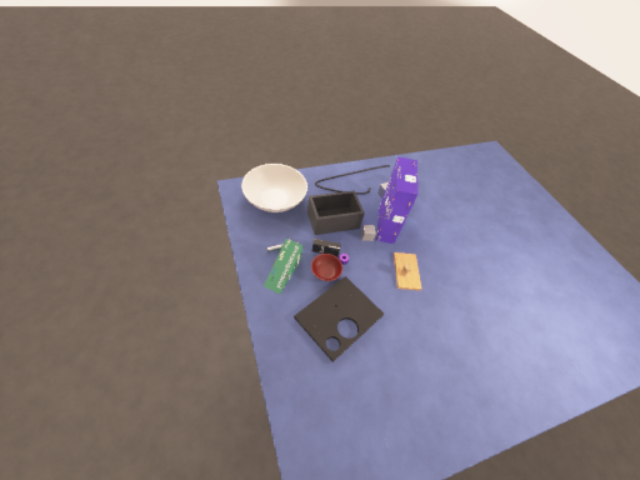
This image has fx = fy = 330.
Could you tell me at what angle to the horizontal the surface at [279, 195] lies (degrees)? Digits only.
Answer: 1
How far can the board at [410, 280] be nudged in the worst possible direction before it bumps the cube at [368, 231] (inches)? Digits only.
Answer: 2.7
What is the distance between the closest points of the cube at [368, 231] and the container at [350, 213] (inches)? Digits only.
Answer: 0.5
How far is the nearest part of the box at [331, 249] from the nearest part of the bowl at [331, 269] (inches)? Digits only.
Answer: 0.5
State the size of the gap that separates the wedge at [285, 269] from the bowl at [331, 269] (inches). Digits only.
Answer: 1.3
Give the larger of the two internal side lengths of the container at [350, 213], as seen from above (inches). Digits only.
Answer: 5.0
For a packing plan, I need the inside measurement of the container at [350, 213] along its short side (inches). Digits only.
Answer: 3.0
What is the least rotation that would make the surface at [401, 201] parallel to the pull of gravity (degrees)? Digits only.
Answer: 0
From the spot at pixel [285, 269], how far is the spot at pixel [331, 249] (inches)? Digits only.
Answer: 5.5
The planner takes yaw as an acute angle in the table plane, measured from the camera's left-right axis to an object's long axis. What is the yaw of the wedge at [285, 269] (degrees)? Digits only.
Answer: 66
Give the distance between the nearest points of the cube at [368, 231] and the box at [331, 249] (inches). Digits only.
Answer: 3.3
